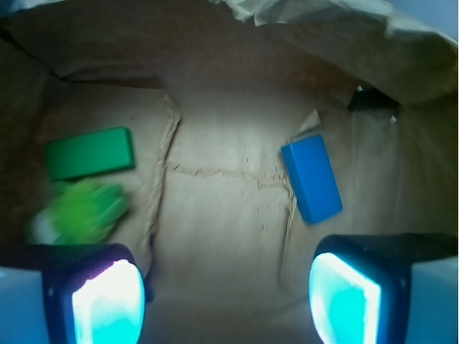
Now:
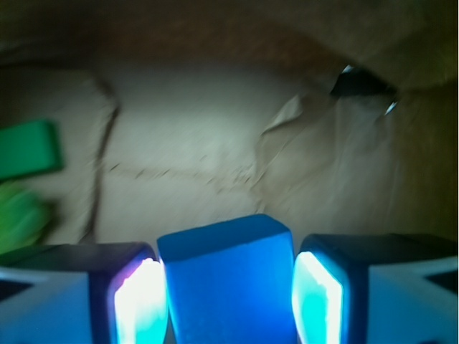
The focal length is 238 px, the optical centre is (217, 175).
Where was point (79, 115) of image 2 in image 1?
[148, 126]
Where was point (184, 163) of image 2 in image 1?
[232, 163]
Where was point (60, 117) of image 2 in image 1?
[134, 126]
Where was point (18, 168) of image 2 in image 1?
[99, 167]
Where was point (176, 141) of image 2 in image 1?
[225, 146]
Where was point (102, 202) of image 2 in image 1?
[166, 195]
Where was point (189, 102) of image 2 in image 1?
[235, 116]
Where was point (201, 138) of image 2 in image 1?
[245, 144]
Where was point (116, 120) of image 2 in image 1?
[178, 129]
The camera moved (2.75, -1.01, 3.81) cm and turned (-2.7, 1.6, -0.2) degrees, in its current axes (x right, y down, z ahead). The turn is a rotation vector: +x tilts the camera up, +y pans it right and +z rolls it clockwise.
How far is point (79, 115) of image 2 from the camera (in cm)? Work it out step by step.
Match in image 1: (148, 126)
Lens distortion: too large to triangulate
Depth by eye ≈ 14.6 cm
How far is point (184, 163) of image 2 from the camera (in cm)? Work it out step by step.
Match in image 1: (232, 163)
Lens distortion: small
With the camera's turn undone = (232, 163) rotated by (2.7, -1.6, 0.2) degrees = (225, 152)
Shift in x = 225 - 184 = 41 px
Pixels from centre = 225 - 217 = 8 px
Depth = (focal length × move right - pixels from centre × move ahead) / shift = (238 × 2.75 - 8 × 3.81) / 41 = (654.5 - 30.48) / 41 = 624.02 / 41 = 15.2 cm
